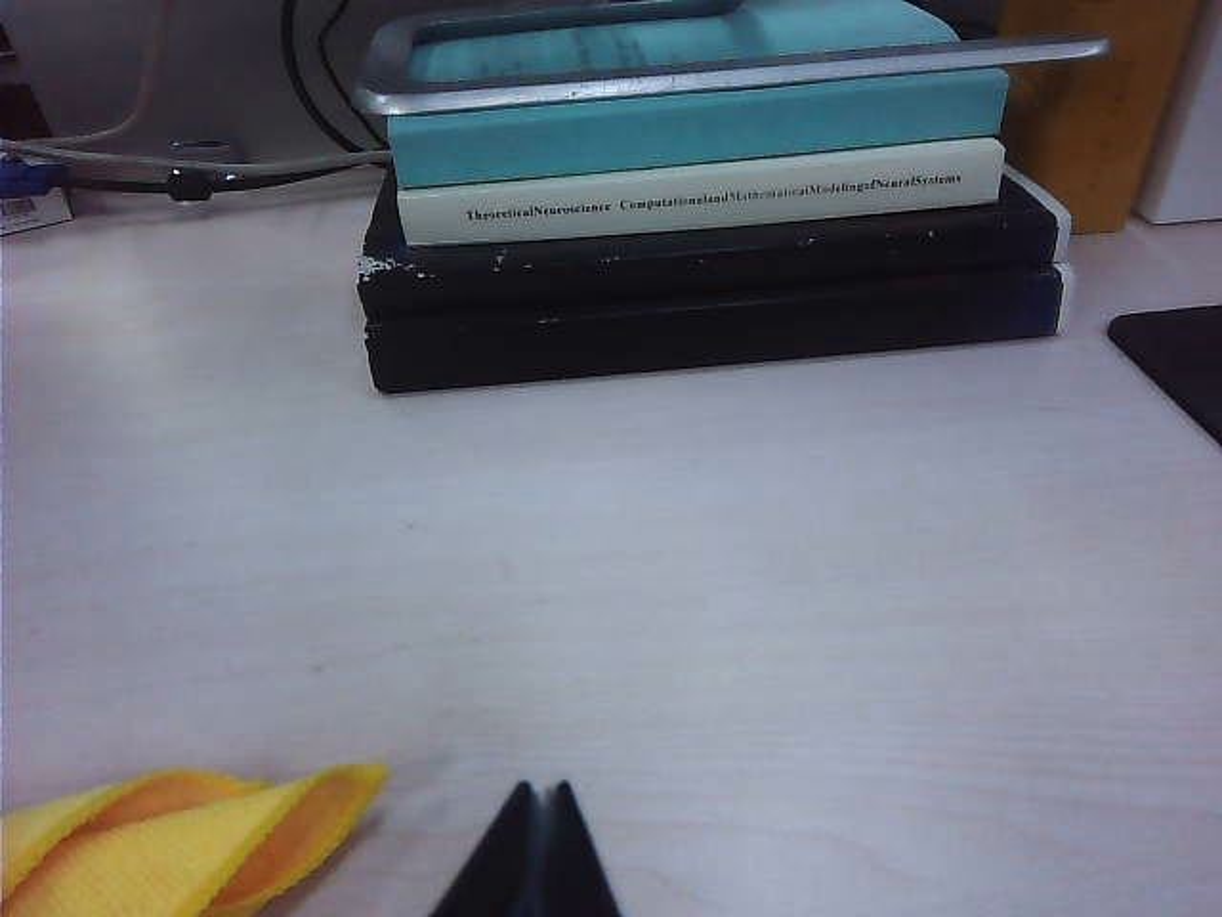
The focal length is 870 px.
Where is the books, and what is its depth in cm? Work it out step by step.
Position in the image: (707, 218)
Edge pixels: (363, 248), (1065, 242)
Size in pixels = √((1065 − 363)² + (248 − 242)²) = 702 px
Actual size ≈ 29.1 cm
Distance from the camera = focal length × actual size ÷ size in pixels = 870 × 29.1 ÷ 702 = 36.1 cm
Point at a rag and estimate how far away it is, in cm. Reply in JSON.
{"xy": [182, 841], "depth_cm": 19.1}
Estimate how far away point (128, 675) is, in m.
0.25
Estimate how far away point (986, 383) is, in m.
0.35
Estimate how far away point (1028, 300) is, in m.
0.36
